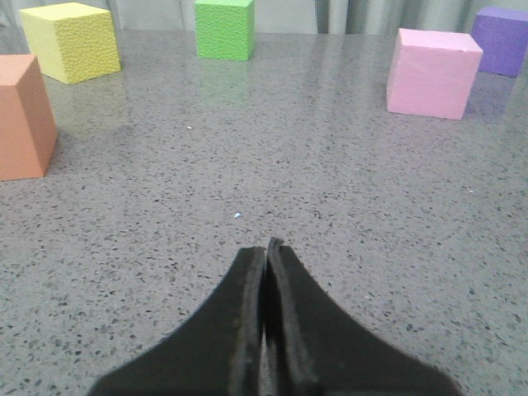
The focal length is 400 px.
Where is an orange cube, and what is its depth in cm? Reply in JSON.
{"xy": [28, 131], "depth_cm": 24.1}
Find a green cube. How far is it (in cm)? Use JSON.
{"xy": [224, 21], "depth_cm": 45.4}
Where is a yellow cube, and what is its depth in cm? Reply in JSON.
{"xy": [70, 36], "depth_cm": 37.8}
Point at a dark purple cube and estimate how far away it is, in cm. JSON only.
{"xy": [499, 32], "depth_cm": 44.7}
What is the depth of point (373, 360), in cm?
6.4
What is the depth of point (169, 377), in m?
0.057
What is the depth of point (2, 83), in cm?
22.6
